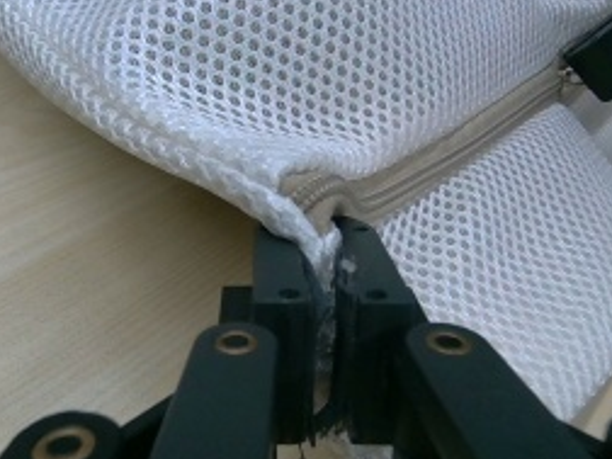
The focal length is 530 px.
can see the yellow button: N
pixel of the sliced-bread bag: not in view
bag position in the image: 263,42
